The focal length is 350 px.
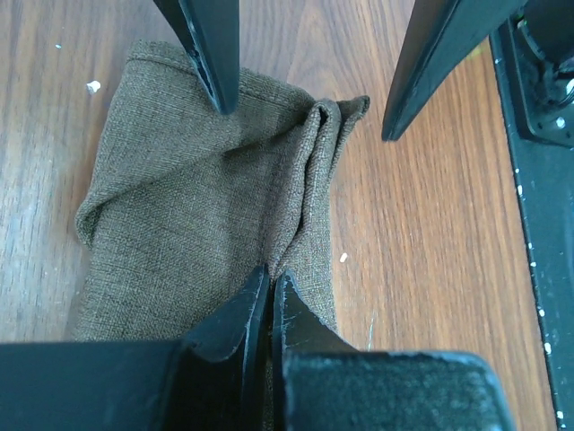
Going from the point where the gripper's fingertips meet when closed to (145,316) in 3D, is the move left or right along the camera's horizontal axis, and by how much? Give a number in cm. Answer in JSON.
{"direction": "left", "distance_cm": 4.6}

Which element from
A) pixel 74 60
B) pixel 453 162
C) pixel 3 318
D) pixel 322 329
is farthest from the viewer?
pixel 453 162

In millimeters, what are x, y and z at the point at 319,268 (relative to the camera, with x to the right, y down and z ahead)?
(12, 22, 155)

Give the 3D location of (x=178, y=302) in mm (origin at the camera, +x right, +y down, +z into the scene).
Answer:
(-44, 32, 135)

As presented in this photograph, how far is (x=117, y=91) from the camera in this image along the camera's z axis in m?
0.135

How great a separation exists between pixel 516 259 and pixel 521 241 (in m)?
0.016

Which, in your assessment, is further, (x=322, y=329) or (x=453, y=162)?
(x=453, y=162)

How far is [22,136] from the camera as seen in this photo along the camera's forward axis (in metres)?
0.133

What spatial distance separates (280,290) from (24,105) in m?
0.124

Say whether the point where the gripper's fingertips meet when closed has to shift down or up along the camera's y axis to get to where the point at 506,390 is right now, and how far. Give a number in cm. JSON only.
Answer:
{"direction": "down", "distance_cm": 8.3}

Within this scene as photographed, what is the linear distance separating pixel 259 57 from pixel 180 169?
86mm

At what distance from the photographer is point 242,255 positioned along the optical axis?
0.151m

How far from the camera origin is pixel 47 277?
0.416 feet

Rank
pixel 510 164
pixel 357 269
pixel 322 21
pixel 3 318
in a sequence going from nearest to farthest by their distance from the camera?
pixel 3 318
pixel 357 269
pixel 322 21
pixel 510 164

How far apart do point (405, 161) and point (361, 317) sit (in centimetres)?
10.3

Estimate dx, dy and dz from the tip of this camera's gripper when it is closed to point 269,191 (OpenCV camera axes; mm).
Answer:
(-2, -36, 8)

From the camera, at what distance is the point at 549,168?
287 millimetres

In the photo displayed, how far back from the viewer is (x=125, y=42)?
0.521 ft

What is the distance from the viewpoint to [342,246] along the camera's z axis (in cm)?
18.6

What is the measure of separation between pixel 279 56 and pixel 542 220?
23.4cm

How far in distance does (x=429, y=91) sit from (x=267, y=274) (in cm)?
8.4

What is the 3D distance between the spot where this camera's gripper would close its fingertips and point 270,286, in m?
0.026

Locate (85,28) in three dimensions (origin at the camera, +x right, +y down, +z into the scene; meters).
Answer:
(-0.091, -0.084, 0.153)

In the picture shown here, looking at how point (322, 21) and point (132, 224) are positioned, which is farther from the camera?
point (322, 21)

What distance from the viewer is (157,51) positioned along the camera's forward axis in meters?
0.136

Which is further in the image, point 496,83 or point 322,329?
point 496,83

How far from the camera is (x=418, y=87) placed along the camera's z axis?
0.102 m
